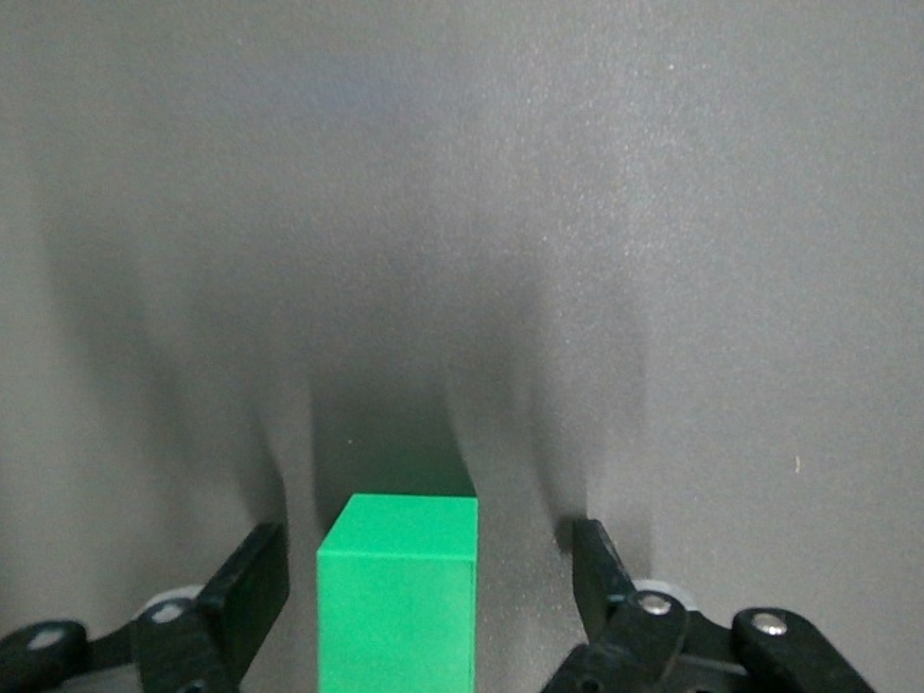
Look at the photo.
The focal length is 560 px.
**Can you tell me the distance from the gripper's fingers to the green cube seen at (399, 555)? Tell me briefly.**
Measured at the fingertips, my distance to the green cube seen at (399, 555) is 51mm.

